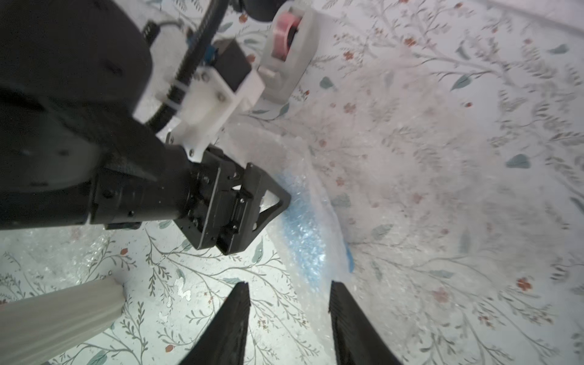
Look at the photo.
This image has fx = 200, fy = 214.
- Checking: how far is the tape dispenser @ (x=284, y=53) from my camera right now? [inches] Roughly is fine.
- Looks like 11 inches.
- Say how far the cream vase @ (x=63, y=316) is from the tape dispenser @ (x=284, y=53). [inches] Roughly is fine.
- They're about 15 inches apart.
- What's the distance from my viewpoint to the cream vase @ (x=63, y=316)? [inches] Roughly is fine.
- 8 inches, roughly.
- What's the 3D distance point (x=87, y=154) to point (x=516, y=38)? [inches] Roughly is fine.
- My estimate is 19 inches.
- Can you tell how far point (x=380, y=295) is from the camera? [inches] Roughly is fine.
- Roughly 10 inches.
